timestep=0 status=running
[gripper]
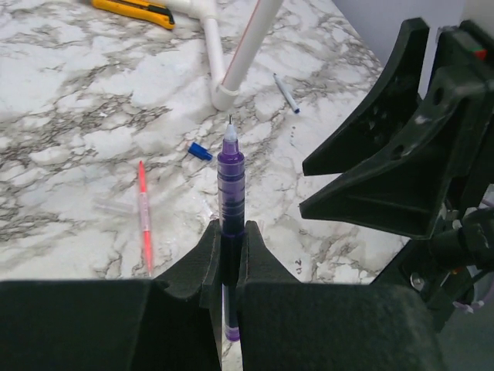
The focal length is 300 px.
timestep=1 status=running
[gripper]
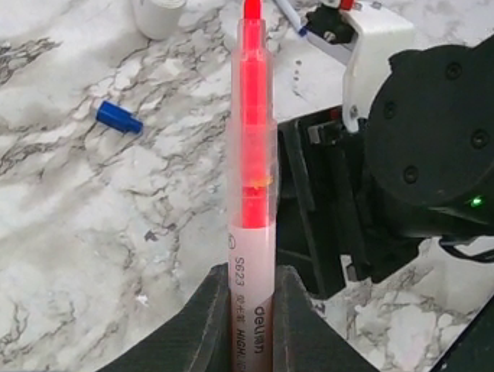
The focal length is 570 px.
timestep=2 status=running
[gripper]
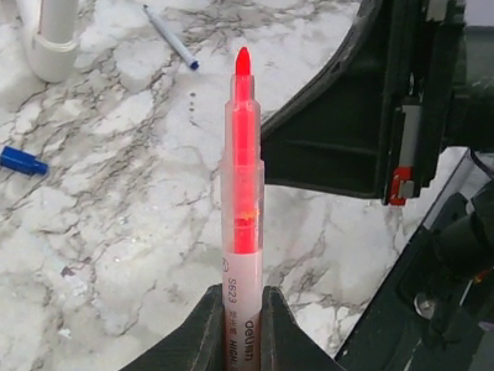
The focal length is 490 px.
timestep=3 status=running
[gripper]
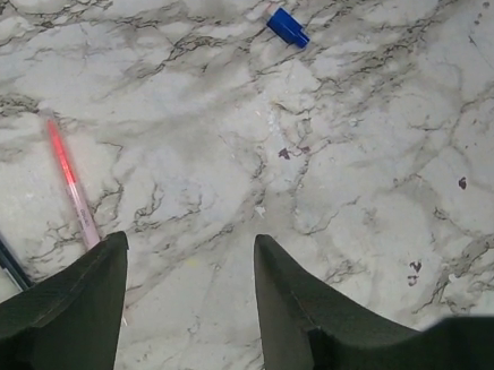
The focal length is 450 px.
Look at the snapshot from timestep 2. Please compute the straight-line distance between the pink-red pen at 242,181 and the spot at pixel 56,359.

28cm.

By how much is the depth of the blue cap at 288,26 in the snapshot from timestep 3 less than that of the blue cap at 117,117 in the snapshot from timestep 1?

9cm.

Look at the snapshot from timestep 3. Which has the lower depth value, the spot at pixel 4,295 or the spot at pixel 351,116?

The spot at pixel 4,295.

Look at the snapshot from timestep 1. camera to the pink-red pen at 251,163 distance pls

11cm.

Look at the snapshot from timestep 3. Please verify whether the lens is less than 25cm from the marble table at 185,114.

No.

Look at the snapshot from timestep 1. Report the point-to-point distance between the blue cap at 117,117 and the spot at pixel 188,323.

34cm.

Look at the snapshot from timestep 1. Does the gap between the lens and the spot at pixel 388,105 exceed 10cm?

Yes.

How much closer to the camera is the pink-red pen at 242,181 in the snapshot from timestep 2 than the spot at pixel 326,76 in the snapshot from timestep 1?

42cm.

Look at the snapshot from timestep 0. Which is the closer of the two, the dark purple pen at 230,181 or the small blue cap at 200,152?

The dark purple pen.

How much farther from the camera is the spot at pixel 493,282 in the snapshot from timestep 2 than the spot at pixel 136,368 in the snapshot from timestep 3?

27cm.

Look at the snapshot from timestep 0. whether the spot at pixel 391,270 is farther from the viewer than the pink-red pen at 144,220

Yes.

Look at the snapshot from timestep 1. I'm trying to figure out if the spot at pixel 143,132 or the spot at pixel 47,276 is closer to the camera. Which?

The spot at pixel 47,276.

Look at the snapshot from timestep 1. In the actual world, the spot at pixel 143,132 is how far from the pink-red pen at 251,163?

34cm.

